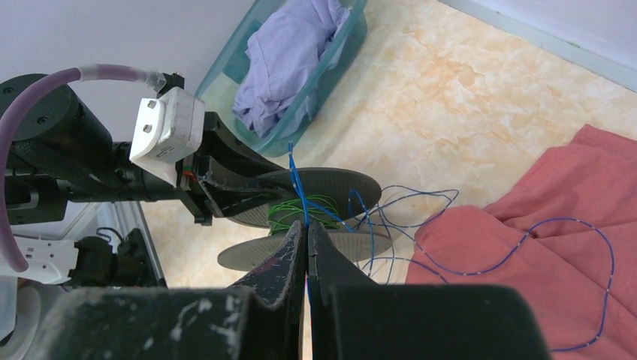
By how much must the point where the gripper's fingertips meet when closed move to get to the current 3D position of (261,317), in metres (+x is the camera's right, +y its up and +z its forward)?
(-0.003, 0.004, -0.110)

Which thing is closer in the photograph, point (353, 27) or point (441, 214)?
point (441, 214)

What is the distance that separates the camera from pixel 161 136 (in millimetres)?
211

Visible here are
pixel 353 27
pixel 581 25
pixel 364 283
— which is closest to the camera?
pixel 364 283

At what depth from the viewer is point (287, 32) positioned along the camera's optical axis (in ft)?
1.779

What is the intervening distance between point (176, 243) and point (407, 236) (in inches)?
18.05

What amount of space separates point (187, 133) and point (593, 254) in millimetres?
388

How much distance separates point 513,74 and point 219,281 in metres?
0.553

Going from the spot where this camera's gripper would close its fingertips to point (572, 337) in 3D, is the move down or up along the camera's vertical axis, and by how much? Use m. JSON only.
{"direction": "down", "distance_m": 0.118}

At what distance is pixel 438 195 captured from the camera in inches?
16.62

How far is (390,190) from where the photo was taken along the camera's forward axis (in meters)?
0.464

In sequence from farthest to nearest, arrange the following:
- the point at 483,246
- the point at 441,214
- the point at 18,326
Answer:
the point at 18,326 > the point at 441,214 > the point at 483,246

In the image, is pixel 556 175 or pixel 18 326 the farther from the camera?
pixel 18 326

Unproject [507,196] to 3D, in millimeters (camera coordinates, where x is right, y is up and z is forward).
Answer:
(214, -16, 366)

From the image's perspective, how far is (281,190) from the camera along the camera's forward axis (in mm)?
327

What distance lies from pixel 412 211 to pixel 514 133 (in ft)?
0.529

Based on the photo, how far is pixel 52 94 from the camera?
22.1 centimetres

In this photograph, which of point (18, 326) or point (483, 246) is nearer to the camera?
point (483, 246)

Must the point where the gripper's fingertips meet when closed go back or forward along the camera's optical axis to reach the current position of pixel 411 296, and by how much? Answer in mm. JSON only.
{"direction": "back", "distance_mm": 116}

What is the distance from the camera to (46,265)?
1.645ft

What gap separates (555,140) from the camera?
1.258 ft

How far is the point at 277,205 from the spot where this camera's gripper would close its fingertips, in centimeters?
19.5

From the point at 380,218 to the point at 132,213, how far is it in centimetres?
58.9

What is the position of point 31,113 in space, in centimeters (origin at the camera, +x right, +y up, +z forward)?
(-19.4, 4.6, 21.6)

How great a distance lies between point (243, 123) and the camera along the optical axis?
2.130 feet

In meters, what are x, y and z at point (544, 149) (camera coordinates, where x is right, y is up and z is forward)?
(0.271, 0.039, 0.386)

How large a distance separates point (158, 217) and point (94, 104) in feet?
0.956
